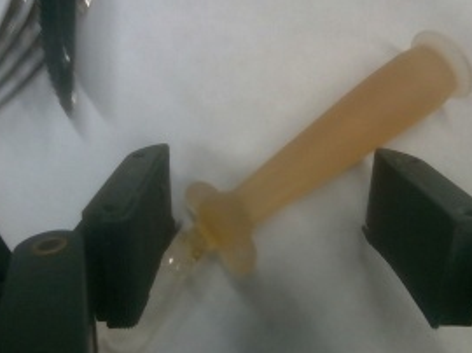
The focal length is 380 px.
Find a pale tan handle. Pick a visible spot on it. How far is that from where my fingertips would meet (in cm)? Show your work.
Where the fingertips would meet: pixel (265, 169), depth ≈ 11.2 cm
Pale tan handle: pixel (406, 89), depth ≈ 10.6 cm
Ahead = object depth - fingertip depth = 10.6 - 11.2 = -0.6 cm
Right of the fingertips ≈ 3.9 cm
Down from the fingertips ≈ -2.2 cm
Straight-line distance = √(ahead² + right² + down²) = √((-0.6)² + 3.9² + (-2.2)²) = 4.5 cm
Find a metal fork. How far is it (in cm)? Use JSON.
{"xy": [11, 63], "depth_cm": 11.4}
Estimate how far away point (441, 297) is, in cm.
6.8
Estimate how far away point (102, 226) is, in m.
0.065
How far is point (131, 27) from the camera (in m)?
0.116
